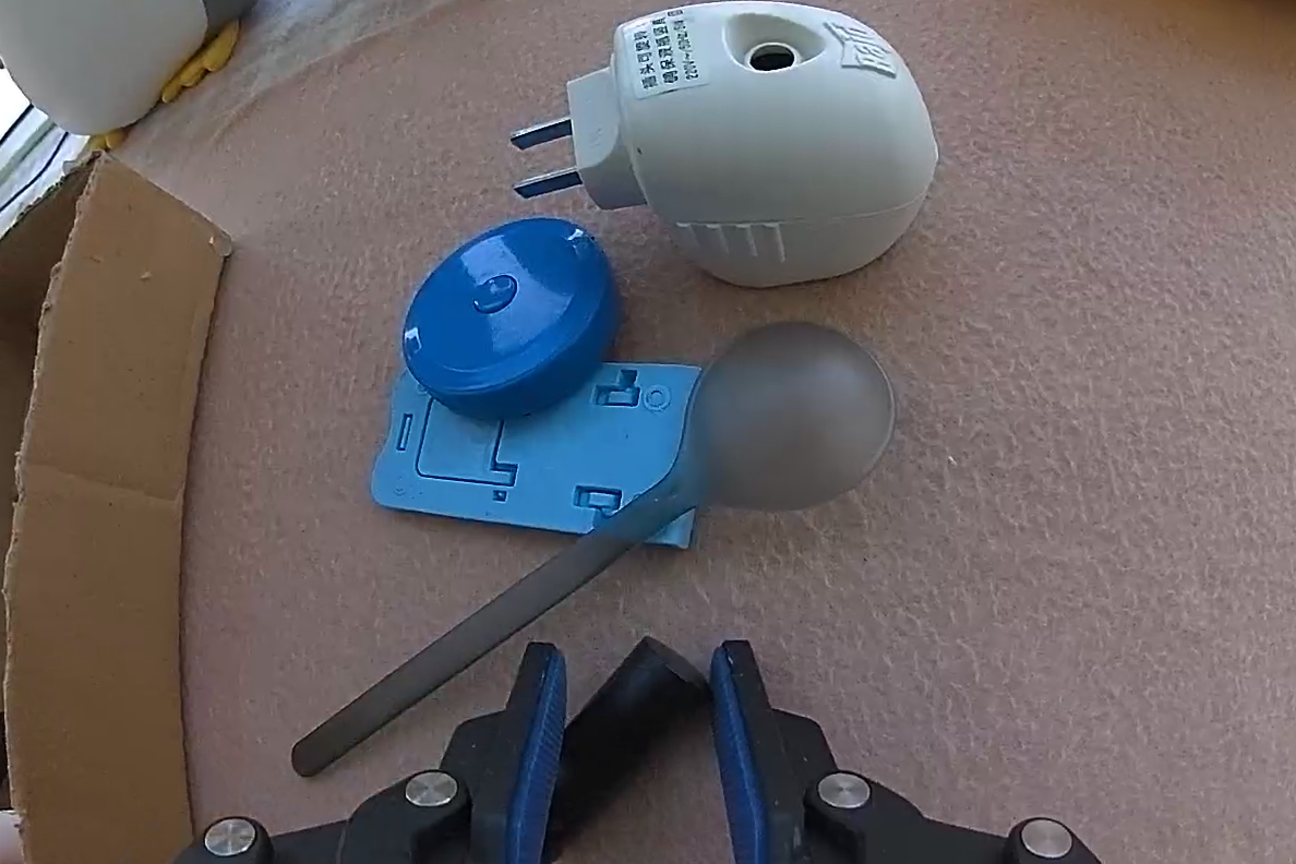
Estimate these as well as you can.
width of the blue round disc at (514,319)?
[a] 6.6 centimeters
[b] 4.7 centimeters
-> b
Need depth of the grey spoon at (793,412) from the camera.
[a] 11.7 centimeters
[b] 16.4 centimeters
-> a
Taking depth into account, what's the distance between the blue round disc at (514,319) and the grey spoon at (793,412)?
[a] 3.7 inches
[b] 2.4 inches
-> b
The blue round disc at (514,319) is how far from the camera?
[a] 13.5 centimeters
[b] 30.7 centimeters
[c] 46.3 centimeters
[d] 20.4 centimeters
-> a
